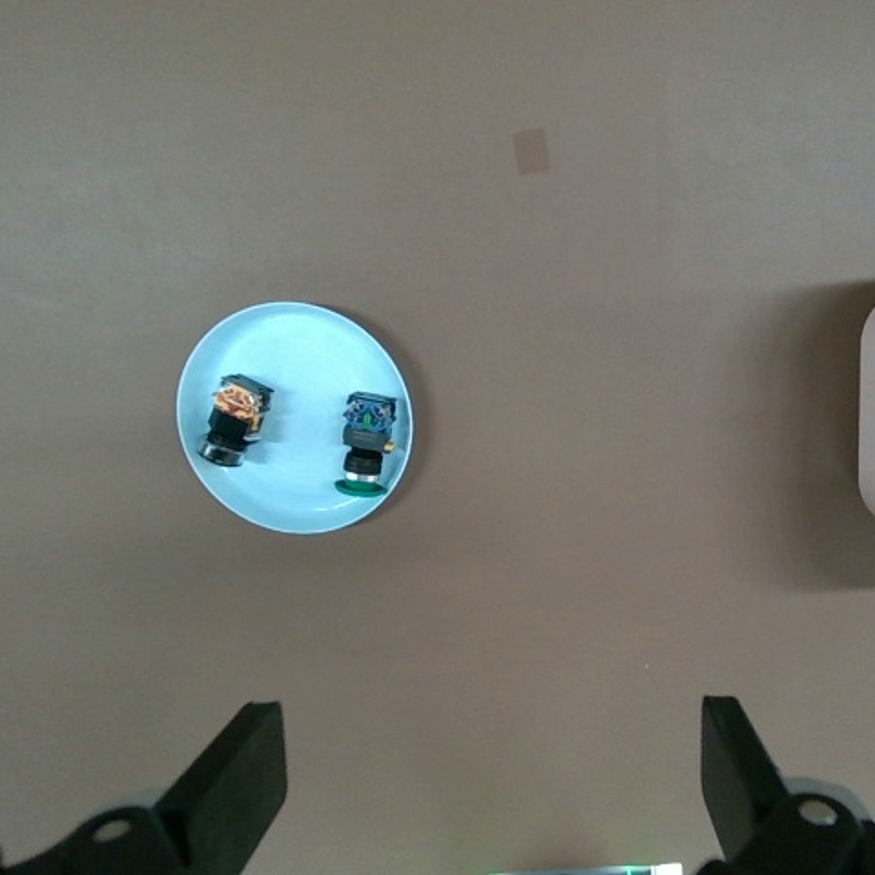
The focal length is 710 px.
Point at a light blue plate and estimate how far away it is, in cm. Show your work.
Pixel: (303, 350)
Edge pixels: (177, 418), (411, 418)
Apparent size = 411 - 177 = 234 px
True size ≈ 18.2 cm
Distance = focal length * true size / apparent size = 710 * 18.2 / 234 = 55.2 cm
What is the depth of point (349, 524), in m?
0.586
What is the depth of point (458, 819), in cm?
65.4
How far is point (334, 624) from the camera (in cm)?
60.8
